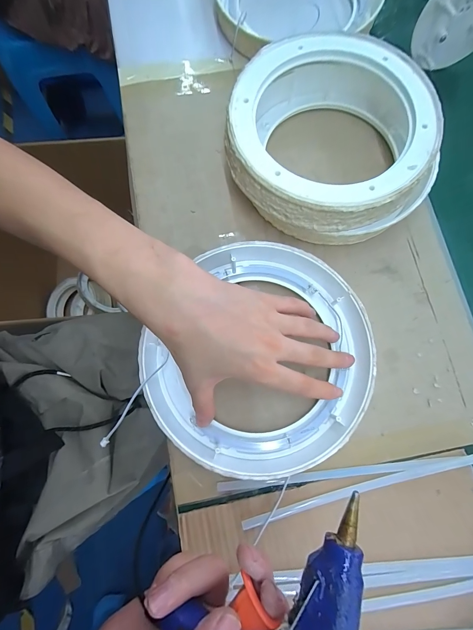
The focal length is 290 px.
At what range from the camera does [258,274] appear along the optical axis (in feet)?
1.007

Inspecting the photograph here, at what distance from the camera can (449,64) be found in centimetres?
37.6

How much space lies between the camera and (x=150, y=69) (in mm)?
379

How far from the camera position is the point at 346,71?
0.340 meters

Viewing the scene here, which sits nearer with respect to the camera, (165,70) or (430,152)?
(430,152)

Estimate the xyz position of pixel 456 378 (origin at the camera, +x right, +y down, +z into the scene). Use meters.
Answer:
(0.225, 0.065, 0.292)

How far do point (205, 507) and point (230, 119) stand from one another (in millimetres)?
370

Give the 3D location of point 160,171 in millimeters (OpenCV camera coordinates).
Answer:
(-92, -175, 348)

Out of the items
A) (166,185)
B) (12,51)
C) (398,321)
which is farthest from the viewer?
(12,51)

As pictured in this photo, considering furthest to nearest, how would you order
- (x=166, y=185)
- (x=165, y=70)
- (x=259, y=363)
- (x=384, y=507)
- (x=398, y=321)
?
(x=165, y=70) → (x=166, y=185) → (x=398, y=321) → (x=384, y=507) → (x=259, y=363)

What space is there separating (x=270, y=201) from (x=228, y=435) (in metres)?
0.229

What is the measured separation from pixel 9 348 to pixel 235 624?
1.318 feet

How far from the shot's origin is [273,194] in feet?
0.877

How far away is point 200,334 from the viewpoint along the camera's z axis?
0.194m

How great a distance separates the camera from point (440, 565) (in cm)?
25.5

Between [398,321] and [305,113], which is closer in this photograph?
[398,321]

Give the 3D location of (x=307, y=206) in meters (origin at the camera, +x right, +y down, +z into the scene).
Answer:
(0.065, -0.099, 0.262)

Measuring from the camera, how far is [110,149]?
74.3 cm

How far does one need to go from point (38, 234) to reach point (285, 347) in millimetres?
209

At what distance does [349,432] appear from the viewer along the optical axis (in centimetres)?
25.1

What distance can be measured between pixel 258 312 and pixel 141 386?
12.6cm

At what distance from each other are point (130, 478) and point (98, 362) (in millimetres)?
149
